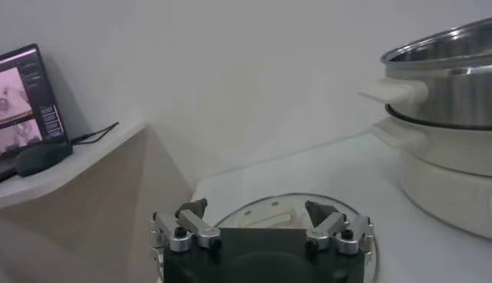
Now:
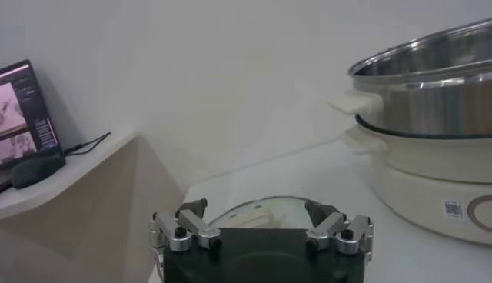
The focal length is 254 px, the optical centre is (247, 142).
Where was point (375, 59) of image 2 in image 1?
[409, 48]
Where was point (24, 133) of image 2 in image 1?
[30, 120]
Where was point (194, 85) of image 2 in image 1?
[207, 75]
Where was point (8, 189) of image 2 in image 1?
[13, 177]
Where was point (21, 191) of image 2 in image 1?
[27, 179]
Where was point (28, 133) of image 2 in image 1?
[33, 120]
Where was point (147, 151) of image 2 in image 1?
[155, 143]
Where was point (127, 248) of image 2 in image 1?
[131, 243]
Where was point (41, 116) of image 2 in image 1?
[48, 103]
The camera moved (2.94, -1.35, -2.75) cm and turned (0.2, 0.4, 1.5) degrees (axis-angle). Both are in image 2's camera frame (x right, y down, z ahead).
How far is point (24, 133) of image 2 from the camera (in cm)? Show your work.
Match in image 1: (30, 120)
Lens distortion: small
With the camera's turn undone = (30, 120) rotated by (-0.2, -0.4, -1.5) degrees = (26, 127)
Disparity in y = 127 - 133 = -6 px, too small to triangulate
Estimated depth ~ 64.5 cm
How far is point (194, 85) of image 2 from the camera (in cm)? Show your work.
Match in image 1: (207, 75)
Lens distortion: small
With the camera's turn undone = (207, 75) rotated by (-0.2, -0.4, -1.5) degrees = (203, 77)
Disparity in x = 203 - 194 = 9 px, too small to triangulate
Estimated depth ~ 65.6 cm
